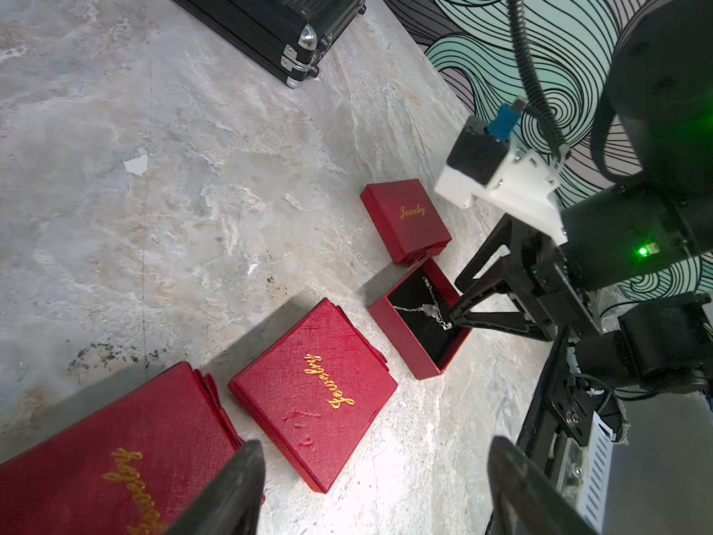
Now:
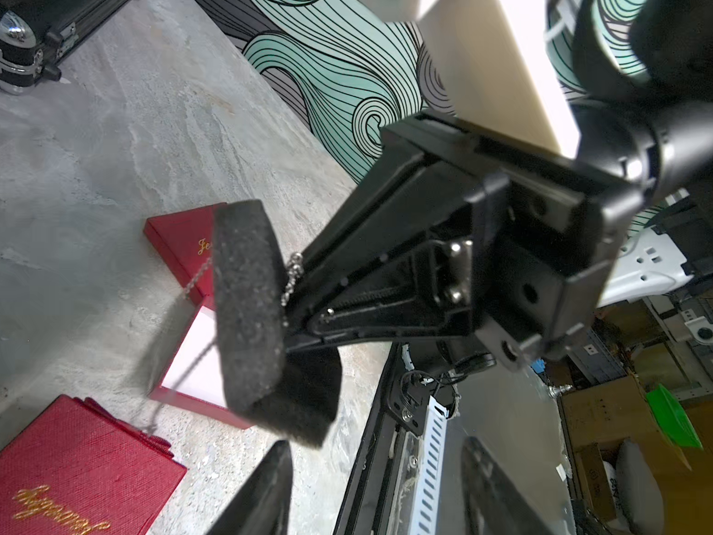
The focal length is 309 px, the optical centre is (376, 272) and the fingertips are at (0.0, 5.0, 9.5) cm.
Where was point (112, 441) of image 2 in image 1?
[354, 342]
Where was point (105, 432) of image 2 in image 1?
[350, 333]
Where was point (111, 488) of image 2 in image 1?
[353, 376]
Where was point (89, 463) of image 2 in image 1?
[341, 352]
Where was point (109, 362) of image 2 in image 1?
[339, 289]
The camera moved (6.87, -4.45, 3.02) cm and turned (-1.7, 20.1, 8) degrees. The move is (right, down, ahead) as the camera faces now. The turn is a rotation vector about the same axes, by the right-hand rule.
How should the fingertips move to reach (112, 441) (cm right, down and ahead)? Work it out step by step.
Match in image 1: (354, 342)
Lens distortion: small
Without the rotation = (354, 342) rotated by (1.7, -20.1, -8) degrees = (249, 349)
Shift in x = 249 − 112 = 137 px
Pixels from centre = 249 − 376 = -127 px
Depth = (focal length × move right − pixels from centre × move ahead) ÷ shift = (309 × 6.87 − (-127) × 3.02) ÷ 137 = (2122.83 − (-383.54)) ÷ 137 = 2506.37 ÷ 137 = 18.3 cm
Right of the camera ≈ -15.7 cm
Down from the camera ≈ 9.4 cm
From the fingertips = (right, down, depth) − fingertips = (-15.7, 9.4, 18.3) − (0.0, 5.0, 9.5) = (-15.7, 4.4, 8.8) cm
Would closing now pinch that exact spot? no
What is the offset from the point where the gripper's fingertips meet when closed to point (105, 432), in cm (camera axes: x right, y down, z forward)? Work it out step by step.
Match in image 1: (350, 333)
Lens distortion: small
Without the rotation = (350, 333) rotated by (1.7, -20.1, -8) degrees = (243, 340)
Shift in x = 243 − 105 = 138 px
Pixels from centre = 243 − 376 = -133 px
Depth = (focal length × move right − pixels from centre × move ahead) ÷ shift = (309 × 6.87 − (-133) × 3.02) ÷ 138 = (2122.83 − (-401.66)) ÷ 138 = 2524.49 ÷ 138 = 18.3 cm
Right of the camera ≈ -16.1 cm
Down from the camera ≈ 8.8 cm
From the fingertips = (right, down, depth) − fingertips = (-16.1, 8.8, 18.3) − (0.0, 5.0, 9.5) = (-16.1, 3.8, 8.8) cm
Would closing now pinch that exact spot? no
